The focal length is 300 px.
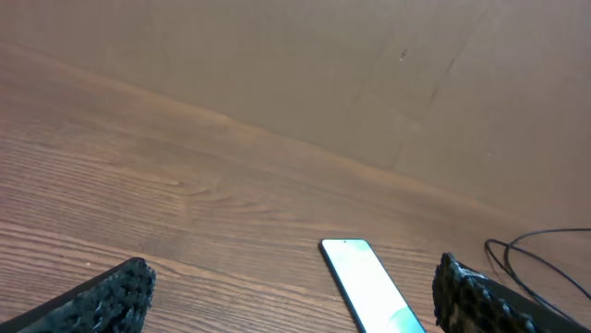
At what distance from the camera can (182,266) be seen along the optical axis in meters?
0.28

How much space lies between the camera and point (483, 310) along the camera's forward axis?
0.237ft

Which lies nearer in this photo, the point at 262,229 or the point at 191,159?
the point at 262,229

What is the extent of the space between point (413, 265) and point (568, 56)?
20.94 inches

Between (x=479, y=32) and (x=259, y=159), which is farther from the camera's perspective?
(x=479, y=32)

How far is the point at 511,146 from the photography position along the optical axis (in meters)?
0.67

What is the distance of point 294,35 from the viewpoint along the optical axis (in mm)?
546

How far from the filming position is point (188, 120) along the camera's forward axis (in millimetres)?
535

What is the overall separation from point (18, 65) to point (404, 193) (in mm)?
719

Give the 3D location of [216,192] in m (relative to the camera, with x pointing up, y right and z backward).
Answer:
(-0.034, -0.105, -0.396)

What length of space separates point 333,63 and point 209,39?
9.26 inches

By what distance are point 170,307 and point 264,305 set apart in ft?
0.27

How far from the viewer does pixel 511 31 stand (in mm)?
554

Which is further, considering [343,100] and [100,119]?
[343,100]

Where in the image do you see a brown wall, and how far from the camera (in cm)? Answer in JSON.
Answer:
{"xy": [323, 74], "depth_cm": 58.2}

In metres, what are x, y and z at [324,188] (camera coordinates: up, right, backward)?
(-0.035, 0.048, -0.508)

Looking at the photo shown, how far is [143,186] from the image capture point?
1.168 feet

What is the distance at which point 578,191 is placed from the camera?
0.73 m
